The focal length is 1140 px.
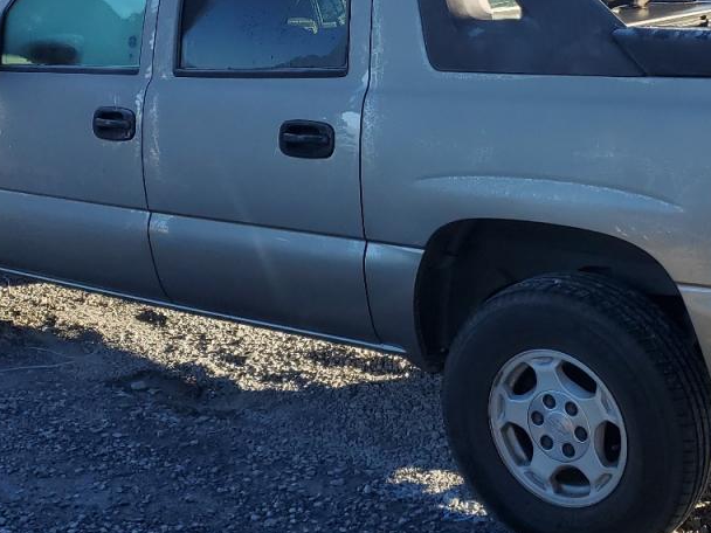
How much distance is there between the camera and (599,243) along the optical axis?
3.25 metres

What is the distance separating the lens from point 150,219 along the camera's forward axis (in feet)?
13.9

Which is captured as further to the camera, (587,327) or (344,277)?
(344,277)

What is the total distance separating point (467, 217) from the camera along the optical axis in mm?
3324

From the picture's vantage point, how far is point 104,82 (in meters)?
4.31

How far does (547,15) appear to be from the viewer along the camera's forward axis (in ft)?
10.3

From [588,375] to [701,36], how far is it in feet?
3.23

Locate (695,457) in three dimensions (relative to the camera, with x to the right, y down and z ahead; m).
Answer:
(0.90, 0.51, 2.99)

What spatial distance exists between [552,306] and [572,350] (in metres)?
0.13

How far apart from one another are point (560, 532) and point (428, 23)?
60.7 inches

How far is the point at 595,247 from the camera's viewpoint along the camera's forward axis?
129 inches

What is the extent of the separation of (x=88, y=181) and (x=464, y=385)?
1.85 meters

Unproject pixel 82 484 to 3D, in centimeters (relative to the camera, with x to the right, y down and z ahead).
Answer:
(-91, 73, 405)

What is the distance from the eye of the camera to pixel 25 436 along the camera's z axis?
14.7ft

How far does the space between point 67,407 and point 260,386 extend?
756mm

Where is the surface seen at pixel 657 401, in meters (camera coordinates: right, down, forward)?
(0.79, 0.36, 2.97)

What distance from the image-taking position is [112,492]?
3.97m

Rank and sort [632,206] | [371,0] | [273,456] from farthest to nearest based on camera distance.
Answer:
1. [273,456]
2. [371,0]
3. [632,206]

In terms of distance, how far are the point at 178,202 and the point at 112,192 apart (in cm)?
36

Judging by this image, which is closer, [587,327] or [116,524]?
[587,327]

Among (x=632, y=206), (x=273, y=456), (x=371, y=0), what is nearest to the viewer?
(x=632, y=206)

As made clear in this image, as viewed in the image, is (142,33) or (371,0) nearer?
(371,0)

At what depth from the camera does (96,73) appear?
4.35m
